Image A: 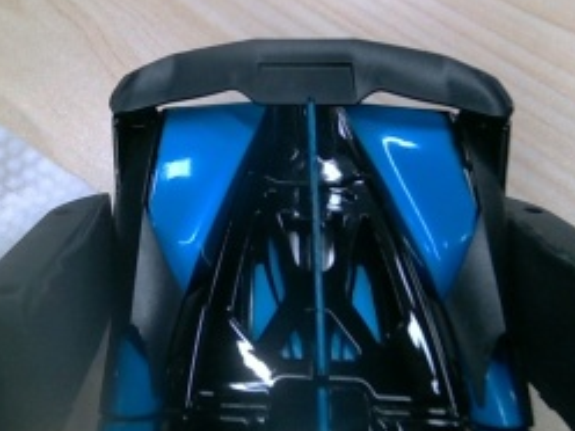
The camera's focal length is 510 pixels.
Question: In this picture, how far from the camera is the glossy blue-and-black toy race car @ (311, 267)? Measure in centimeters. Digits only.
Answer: 7

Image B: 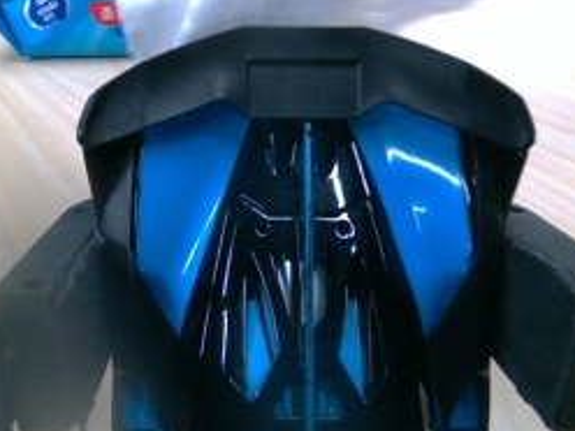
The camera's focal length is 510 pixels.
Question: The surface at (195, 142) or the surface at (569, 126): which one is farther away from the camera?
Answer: surface at (569, 126)

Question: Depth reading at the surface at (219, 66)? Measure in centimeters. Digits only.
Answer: 7

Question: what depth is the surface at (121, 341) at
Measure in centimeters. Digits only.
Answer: 7

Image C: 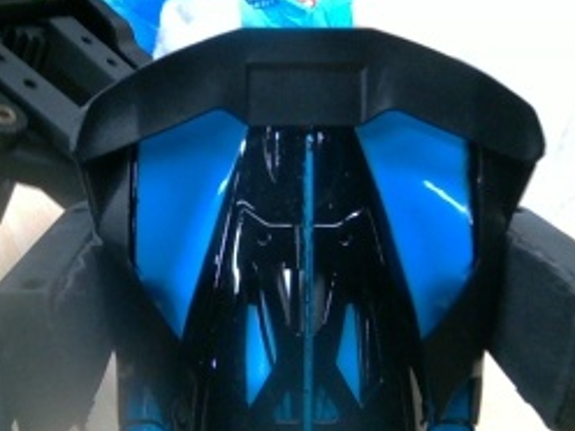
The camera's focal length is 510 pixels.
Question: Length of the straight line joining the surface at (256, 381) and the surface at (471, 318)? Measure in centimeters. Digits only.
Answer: 3

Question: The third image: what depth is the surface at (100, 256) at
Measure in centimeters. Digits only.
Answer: 7

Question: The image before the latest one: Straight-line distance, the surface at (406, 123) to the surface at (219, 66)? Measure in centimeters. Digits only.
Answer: 3

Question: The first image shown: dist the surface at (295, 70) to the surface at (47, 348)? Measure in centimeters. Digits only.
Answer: 5

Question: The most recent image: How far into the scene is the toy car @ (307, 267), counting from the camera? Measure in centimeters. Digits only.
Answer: 8

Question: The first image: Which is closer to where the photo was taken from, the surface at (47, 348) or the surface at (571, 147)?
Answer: surface at (47, 348)

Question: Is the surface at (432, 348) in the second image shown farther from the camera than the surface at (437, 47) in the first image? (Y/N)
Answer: N

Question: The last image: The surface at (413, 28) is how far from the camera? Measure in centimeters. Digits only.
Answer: 35

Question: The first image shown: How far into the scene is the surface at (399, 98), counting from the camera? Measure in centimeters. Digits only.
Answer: 8

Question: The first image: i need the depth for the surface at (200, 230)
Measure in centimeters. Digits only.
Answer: 7

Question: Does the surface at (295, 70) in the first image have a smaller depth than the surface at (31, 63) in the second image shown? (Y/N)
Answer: Y

